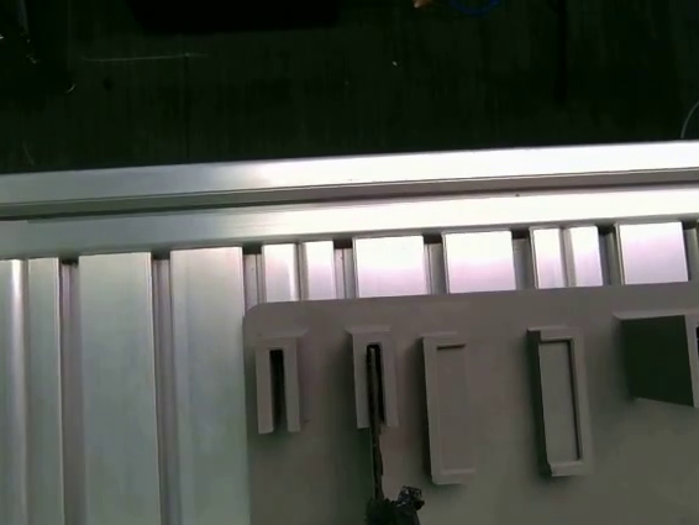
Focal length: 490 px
Which way does the grey holder block near (556, 346) have to go in the picture to reach the grey holder plate near (531, 450)? Up or down?
=> Down.
I'm curious, is the grey holder block near (556, 346) wider than 0.9 centimetres? Return a boolean.
=> True
